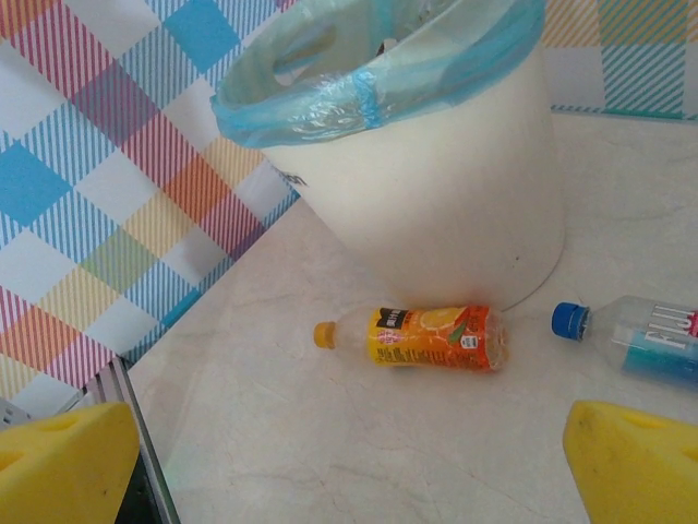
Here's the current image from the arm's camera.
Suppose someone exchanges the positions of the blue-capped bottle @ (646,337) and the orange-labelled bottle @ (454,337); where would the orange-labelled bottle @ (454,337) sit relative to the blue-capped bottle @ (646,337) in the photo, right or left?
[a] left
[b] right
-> b
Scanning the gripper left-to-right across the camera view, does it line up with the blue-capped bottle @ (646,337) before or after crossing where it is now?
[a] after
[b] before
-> a
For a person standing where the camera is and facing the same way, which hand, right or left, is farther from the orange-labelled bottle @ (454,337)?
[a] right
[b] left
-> b
